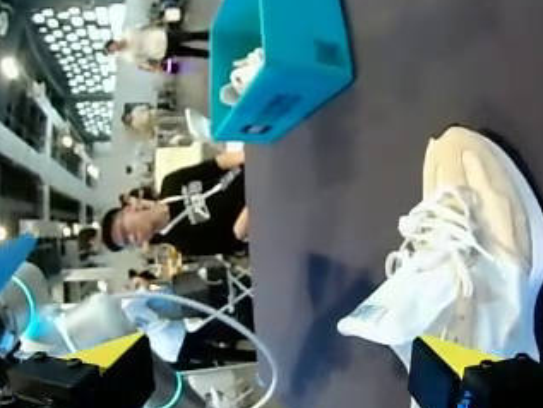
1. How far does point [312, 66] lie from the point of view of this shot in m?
0.479
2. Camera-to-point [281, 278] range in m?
0.804
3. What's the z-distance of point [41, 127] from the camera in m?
7.066
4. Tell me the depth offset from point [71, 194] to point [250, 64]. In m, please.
-6.814
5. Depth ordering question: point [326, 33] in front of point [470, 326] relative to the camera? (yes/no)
No.
